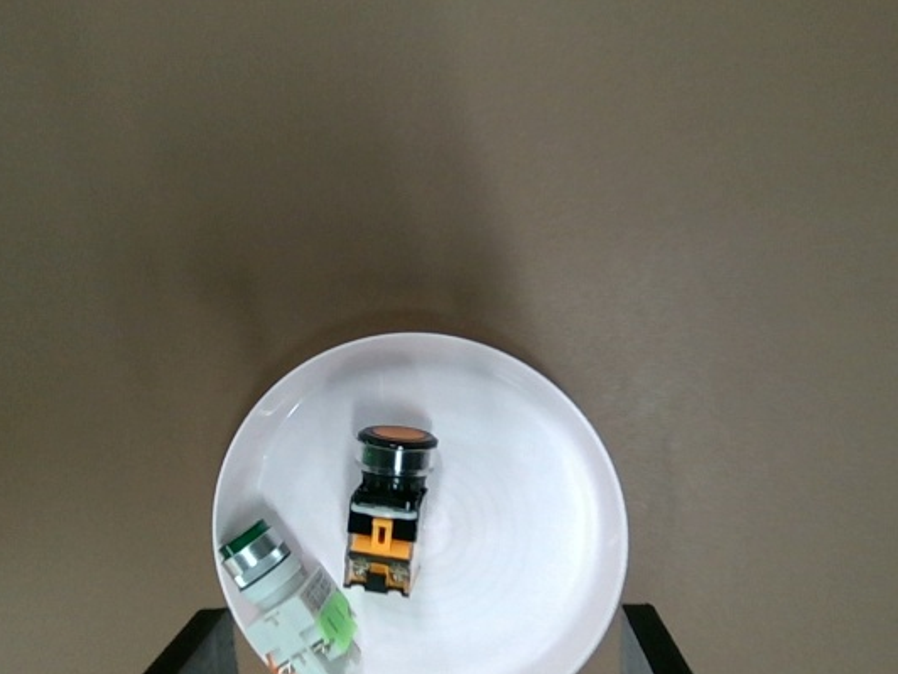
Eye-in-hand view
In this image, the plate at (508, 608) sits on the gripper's right.
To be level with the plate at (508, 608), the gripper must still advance 131 millimeters.
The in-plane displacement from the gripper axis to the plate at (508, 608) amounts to 30 millimeters to the right and 62 millimeters down.
